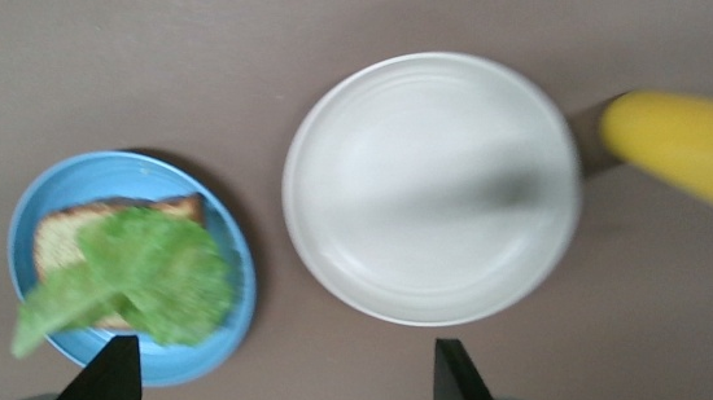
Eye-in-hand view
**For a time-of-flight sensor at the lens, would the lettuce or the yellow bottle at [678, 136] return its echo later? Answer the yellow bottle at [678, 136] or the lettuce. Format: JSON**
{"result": "the lettuce"}

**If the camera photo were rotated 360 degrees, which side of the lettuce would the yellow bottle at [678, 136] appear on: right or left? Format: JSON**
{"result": "right"}

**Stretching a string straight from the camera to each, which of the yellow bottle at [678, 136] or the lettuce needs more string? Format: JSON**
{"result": "the lettuce"}

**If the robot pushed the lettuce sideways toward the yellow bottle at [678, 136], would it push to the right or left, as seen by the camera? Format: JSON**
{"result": "right"}

